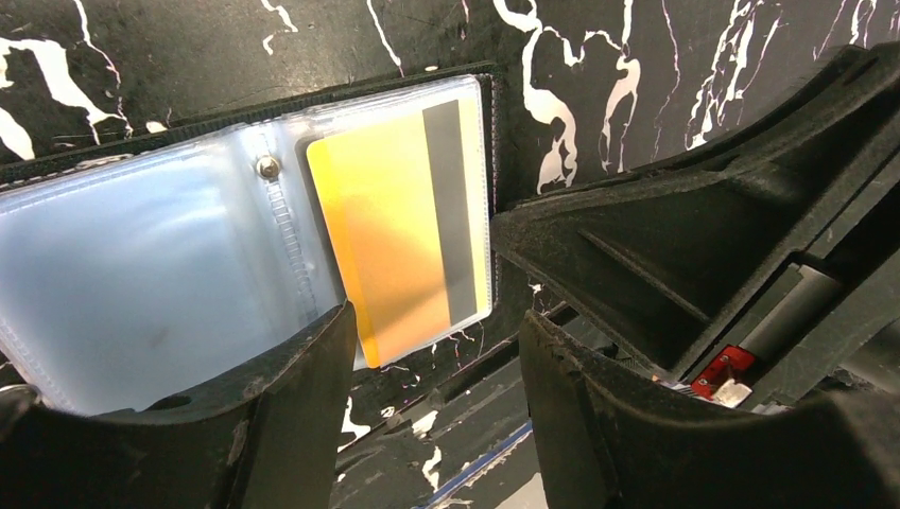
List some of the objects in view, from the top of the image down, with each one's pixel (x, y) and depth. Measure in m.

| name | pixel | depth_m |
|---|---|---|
| yellow card | [402, 199] | 0.145 |
| clear plastic card wallet | [138, 281] | 0.112 |

